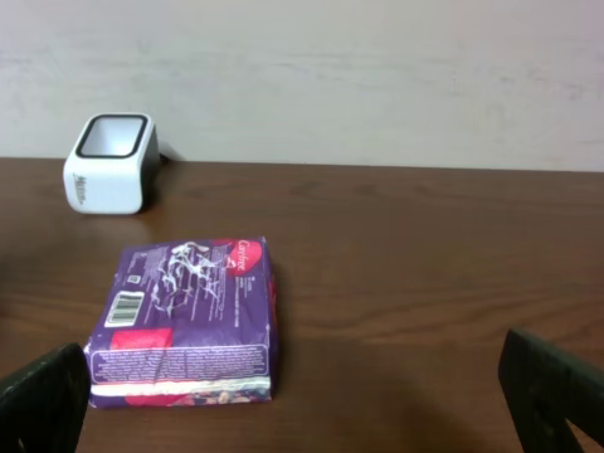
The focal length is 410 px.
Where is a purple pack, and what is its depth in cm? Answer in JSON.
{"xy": [181, 347], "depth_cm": 24.3}
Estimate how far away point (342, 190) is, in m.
0.535
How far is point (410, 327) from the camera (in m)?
0.328
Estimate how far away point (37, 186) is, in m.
0.537
